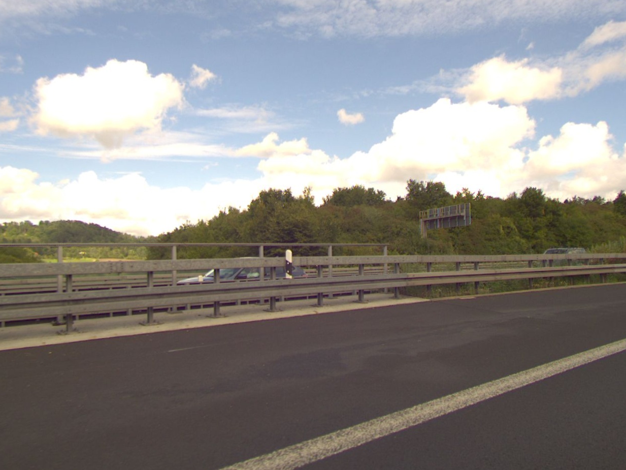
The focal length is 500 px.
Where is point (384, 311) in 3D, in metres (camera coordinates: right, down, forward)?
(1.45, 1.52, 10.57)

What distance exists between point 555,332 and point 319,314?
13.3 ft

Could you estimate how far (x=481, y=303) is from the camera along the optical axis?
12.1 metres

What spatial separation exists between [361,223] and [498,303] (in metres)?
57.6

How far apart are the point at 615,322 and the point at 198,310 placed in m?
7.69

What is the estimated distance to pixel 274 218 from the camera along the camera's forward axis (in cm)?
3460

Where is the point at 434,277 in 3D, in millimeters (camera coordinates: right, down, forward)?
(3114, 1048, 13285)

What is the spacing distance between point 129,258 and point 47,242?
59.6 inches

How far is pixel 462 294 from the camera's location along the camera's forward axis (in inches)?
537

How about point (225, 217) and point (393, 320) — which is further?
point (225, 217)

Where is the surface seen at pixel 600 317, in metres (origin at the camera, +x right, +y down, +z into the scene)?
(5.48, 1.53, 10.10)

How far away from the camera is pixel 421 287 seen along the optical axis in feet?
44.8

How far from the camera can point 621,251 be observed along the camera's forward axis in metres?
25.3

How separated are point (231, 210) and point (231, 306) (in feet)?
226

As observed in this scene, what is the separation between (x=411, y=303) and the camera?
11.8 m

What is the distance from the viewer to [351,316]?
9.65m

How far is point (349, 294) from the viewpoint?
1316 cm

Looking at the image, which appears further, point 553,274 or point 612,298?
point 553,274

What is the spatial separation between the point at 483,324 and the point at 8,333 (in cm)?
776

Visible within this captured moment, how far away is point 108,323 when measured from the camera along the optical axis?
8.15 metres

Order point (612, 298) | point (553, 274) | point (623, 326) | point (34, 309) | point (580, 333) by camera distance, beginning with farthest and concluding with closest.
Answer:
point (553, 274)
point (612, 298)
point (623, 326)
point (580, 333)
point (34, 309)

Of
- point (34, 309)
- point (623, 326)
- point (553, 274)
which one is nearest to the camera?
point (34, 309)
